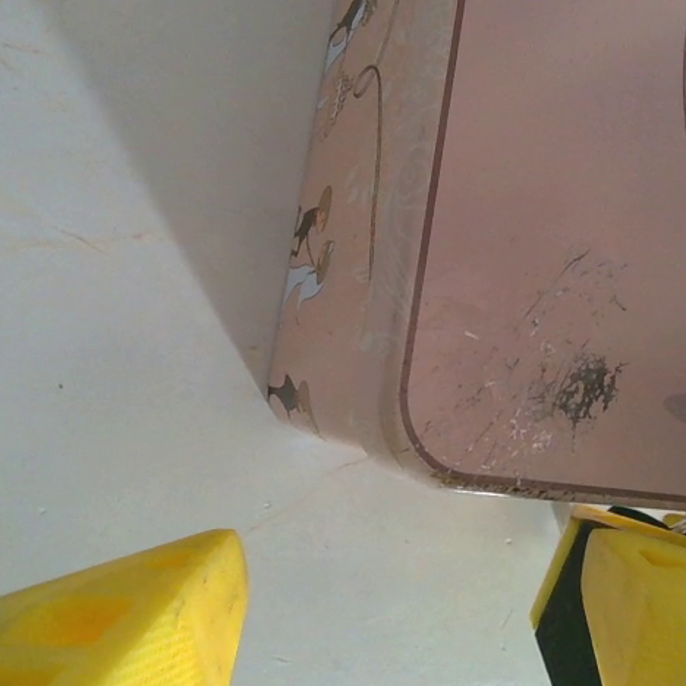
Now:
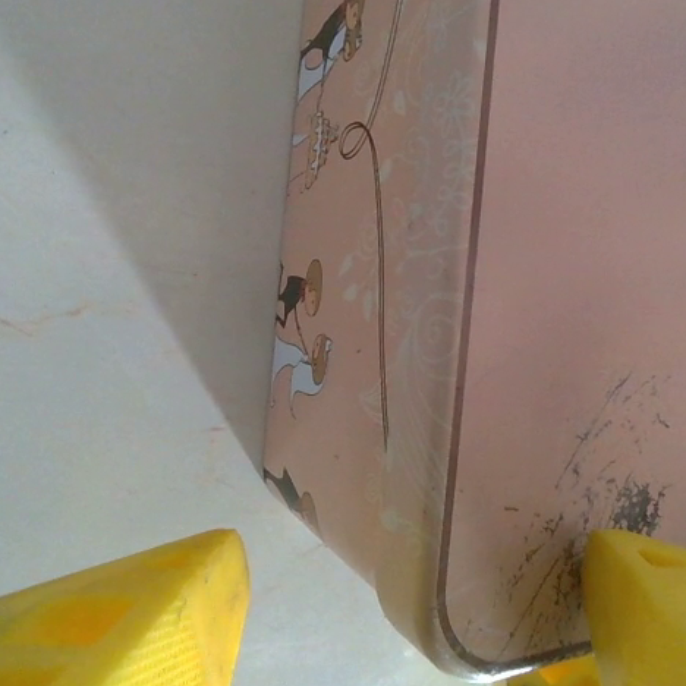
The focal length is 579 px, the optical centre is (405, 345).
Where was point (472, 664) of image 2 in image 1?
[430, 465]
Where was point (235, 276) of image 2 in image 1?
[268, 220]
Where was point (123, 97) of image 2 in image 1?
[186, 69]
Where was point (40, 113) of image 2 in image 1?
[121, 77]
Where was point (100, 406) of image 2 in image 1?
[149, 316]
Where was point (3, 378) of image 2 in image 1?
[75, 283]
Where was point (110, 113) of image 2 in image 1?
[175, 81]
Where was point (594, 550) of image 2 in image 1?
on the gripper
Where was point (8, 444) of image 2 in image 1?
[73, 338]
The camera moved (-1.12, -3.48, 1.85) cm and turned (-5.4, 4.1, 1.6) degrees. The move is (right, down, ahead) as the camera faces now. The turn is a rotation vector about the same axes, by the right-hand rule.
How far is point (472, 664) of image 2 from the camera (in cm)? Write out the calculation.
Same point in image 1: (430, 465)
Lens distortion: small
With the camera's turn undone = (430, 465) rotated by (5.4, -4.1, -1.6) degrees = (391, 409)
Disparity in y = 409 − 664 = -255 px
Pixels from centre = 409 − 345 = 64 px
Depth = (focal length × move down − pixels from centre × move ahead) ÷ disparity = (579 × (-3.48) − 64 × 1.85) ÷ (-255) = (-2014.92 − 118.4) ÷ (-255) = -2133.32 ÷ (-255) = 8.4 cm
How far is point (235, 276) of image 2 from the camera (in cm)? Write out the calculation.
Same point in image 1: (268, 220)
Lens distortion: small
With the camera's turn undone = (268, 220) rotated by (5.4, -4.1, -1.6) degrees = (215, 163)
Disparity in y = 163 − 276 = -113 px
Pixels from centre = 163 − 345 = -182 px
Depth = (focal length × move down − pixels from centre × move ahead) ÷ disparity = (579 × (-3.48) − (-182) × 1.85) ÷ (-113) = (-2014.92 − (-336.7)) ÷ (-113) = -1678.22 ÷ (-113) = 14.9 cm
